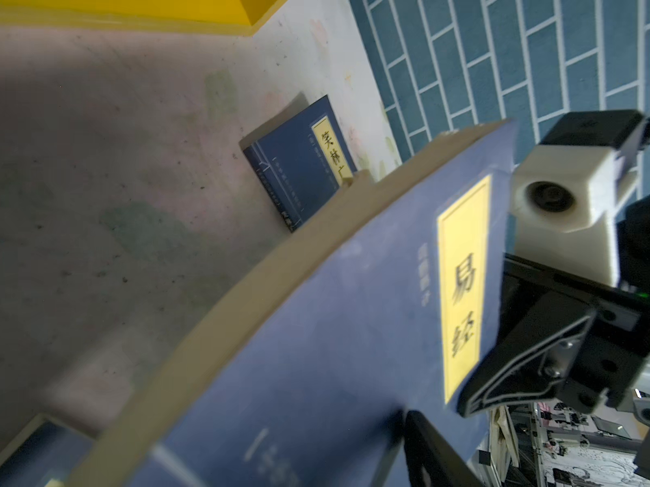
The distance between the lens and the spot at 313,142 is 27.8 centimetres.
The z-distance from the camera to the spot at 632,11 is 40.2 centimetres.
The estimated depth of the spot at 490,35 from the camera is 47.0 centimetres.
Relative to the camera, the spot at 83,92 sits at a depth of 14.2 centimetres.
Looking at the spot at 343,87 and the spot at 187,160, what sits nearer the lens is the spot at 187,160.
The distance from the camera to the spot at 180,271 is 16.2 centimetres.
